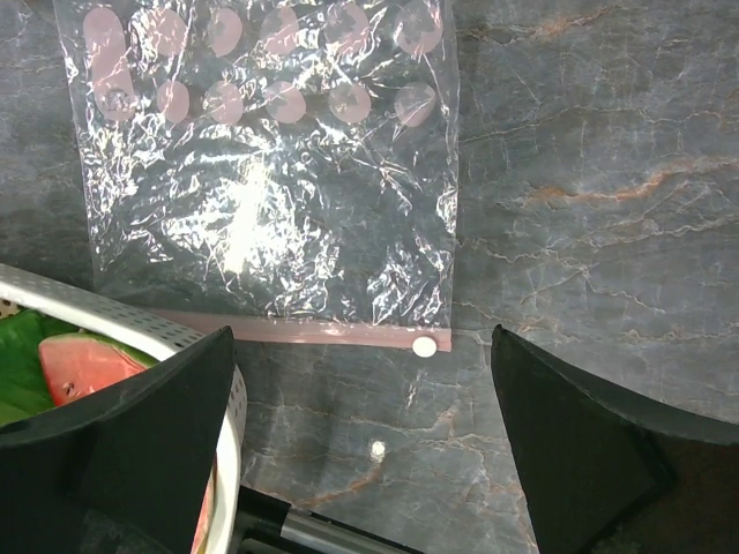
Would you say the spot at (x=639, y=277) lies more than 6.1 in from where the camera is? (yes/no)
yes
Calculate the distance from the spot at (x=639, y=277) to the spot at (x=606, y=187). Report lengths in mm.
About 62 mm.
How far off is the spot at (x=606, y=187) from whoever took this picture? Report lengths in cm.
Looks like 28.1 cm.
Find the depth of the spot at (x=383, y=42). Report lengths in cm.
Maybe 28.2 cm.
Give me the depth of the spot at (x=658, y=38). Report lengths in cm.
Its depth is about 26.5 cm.
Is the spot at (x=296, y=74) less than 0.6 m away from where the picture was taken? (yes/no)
yes
